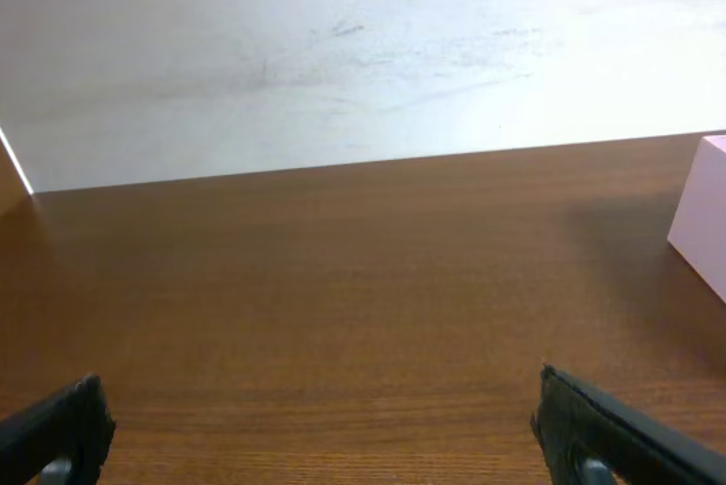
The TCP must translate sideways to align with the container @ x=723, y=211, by 0.280 metres right.
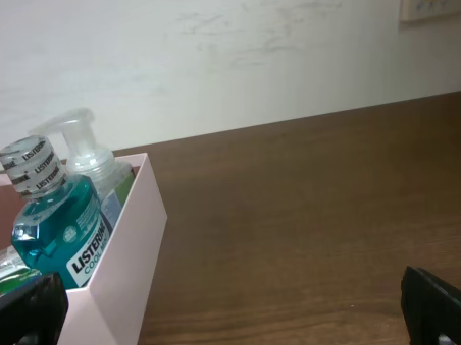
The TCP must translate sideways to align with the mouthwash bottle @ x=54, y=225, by 0.113 metres left.
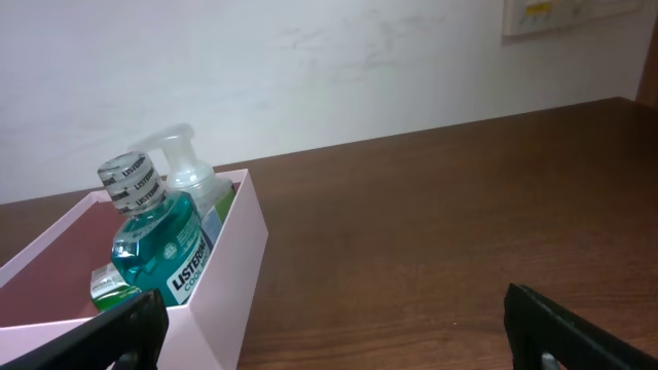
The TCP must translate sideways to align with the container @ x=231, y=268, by 0.083 metres left.
